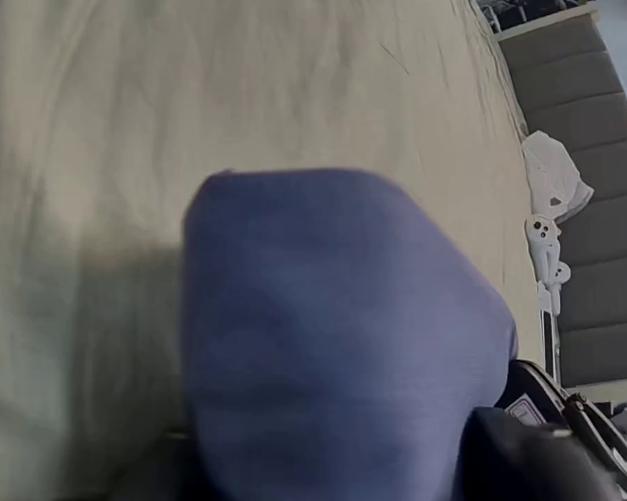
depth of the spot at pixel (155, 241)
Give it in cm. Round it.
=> approximately 9 centimetres
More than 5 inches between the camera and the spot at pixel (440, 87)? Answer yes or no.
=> yes
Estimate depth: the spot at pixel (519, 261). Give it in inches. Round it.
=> approximately 20 inches
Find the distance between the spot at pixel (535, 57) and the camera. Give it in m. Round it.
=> approximately 1.01 metres
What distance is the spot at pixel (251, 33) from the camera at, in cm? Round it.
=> approximately 13 centimetres
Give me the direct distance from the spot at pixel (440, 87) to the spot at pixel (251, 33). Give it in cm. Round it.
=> approximately 26 centimetres
